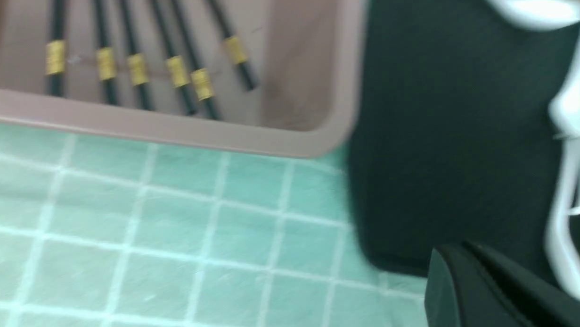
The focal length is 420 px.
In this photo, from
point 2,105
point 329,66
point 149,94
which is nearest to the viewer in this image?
point 2,105

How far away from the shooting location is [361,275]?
321mm

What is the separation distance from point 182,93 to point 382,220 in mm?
180

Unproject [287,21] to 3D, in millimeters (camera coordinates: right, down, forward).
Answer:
(-2, -102, 308)

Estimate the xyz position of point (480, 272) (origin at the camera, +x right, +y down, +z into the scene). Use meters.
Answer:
(0.044, 0.025, 0.099)

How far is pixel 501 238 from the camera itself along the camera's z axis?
379 millimetres

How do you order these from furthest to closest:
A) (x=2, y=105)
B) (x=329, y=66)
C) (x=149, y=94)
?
1. (x=149, y=94)
2. (x=329, y=66)
3. (x=2, y=105)

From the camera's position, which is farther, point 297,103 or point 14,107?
point 297,103

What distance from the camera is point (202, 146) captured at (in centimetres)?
21.1

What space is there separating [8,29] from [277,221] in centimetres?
21.1

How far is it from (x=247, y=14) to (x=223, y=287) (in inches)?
8.01

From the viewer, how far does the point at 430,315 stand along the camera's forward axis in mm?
110

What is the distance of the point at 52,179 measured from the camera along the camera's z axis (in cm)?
26.0

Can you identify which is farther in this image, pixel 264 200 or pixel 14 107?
pixel 264 200

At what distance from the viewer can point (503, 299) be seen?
90 mm

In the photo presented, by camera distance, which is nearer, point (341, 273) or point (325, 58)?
point (325, 58)

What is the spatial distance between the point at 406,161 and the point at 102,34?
0.818 feet

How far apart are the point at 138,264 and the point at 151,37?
0.155 metres

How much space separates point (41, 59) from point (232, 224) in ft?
0.526

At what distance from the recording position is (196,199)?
0.289 metres

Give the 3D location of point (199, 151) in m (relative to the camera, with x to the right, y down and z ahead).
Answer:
(-0.063, -0.008, 0.297)

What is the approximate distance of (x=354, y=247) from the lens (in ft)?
1.064

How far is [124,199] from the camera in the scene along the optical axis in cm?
27.2
